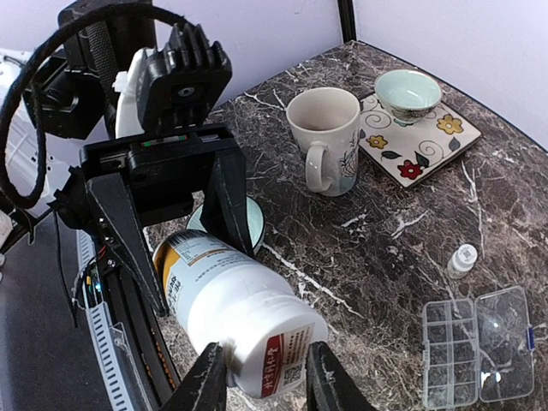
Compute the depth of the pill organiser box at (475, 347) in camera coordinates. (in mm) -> 260 mm
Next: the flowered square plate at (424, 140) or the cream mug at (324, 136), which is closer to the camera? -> The cream mug
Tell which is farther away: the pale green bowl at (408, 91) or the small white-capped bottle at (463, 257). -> The pale green bowl
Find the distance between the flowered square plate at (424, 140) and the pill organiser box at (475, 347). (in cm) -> 32.8 cm
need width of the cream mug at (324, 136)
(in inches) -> 3.0 in
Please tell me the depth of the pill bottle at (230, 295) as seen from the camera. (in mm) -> 103 mm
